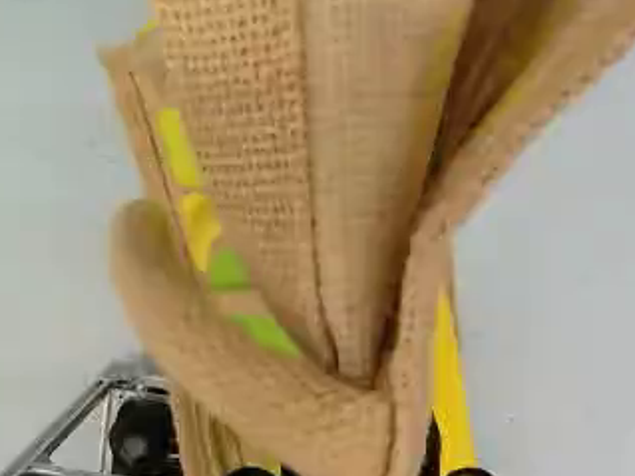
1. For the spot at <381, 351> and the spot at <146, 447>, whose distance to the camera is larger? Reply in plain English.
Farther: the spot at <146, 447>
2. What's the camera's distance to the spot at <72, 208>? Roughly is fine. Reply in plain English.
I'd say 79 cm.
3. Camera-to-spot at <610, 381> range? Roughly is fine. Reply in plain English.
Close to 81 cm.
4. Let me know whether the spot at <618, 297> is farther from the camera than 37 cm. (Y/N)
Y
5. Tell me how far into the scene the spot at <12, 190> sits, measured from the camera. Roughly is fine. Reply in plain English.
Looks like 78 cm.
